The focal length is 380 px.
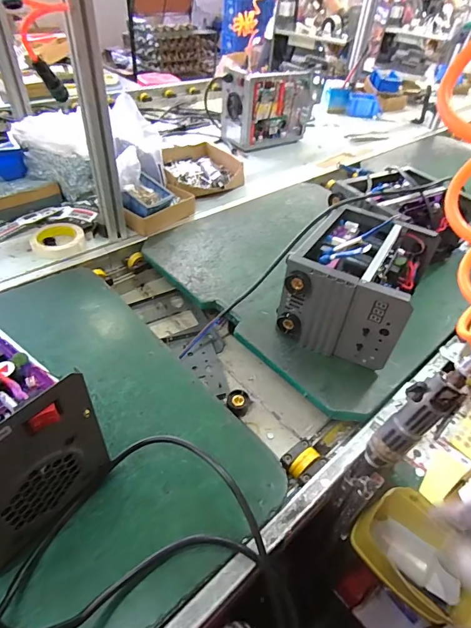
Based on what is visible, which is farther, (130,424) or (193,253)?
(193,253)

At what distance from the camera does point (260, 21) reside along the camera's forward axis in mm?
2106

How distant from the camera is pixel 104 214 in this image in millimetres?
812

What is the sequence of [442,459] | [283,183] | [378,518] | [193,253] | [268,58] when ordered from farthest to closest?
[268,58], [283,183], [193,253], [378,518], [442,459]

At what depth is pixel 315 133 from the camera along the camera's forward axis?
143.7 cm

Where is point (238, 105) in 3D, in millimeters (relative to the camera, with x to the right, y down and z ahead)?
(11, -670, 1225)

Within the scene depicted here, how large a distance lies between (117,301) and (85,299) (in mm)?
59

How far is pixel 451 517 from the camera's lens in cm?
29.1

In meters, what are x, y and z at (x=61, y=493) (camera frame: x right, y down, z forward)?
(-0.185, 0.190, 0.404)

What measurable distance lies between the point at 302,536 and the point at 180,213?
2.897 ft

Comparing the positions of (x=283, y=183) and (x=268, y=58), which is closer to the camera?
(x=283, y=183)

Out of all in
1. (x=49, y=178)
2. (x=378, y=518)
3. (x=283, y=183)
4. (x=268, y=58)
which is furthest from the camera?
(x=268, y=58)

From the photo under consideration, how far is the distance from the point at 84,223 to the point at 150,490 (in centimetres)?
61.4

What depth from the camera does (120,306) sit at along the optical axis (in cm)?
69.0

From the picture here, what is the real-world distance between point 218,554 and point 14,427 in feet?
0.84

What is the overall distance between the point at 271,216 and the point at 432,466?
665mm

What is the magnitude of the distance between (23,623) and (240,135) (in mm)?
1282

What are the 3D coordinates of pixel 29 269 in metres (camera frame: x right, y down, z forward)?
(-0.405, -0.087, 0.750)

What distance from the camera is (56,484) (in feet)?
1.28

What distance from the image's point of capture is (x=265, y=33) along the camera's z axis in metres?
2.11

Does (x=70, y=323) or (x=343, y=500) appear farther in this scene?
(x=70, y=323)

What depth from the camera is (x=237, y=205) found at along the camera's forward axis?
98.4cm

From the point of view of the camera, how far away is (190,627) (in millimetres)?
369
